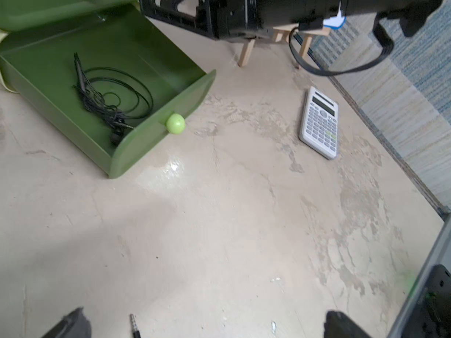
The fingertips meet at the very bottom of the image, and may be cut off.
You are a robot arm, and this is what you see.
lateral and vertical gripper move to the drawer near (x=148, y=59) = left: 9.4 cm, then up: 7.6 cm
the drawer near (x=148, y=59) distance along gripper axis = 36.0 cm
